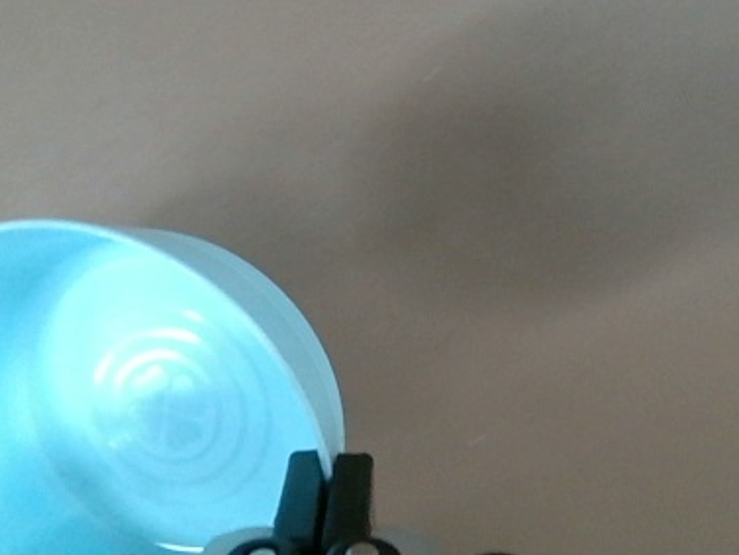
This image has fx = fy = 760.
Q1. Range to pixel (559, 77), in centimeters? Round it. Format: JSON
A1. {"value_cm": 28}

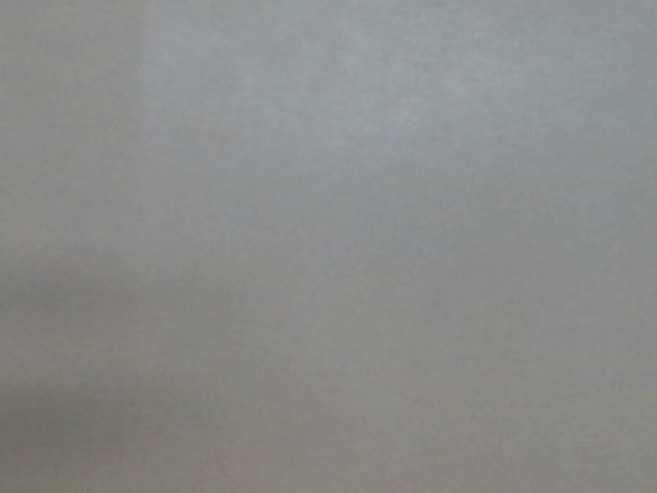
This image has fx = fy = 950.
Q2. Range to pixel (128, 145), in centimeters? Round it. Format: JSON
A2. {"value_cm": 60}

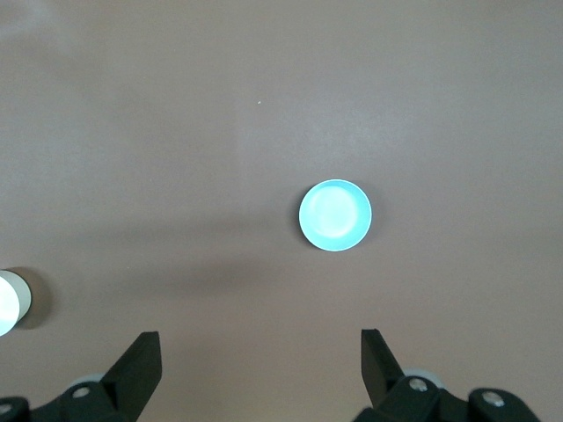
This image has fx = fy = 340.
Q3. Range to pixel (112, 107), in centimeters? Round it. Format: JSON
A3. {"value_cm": 58}

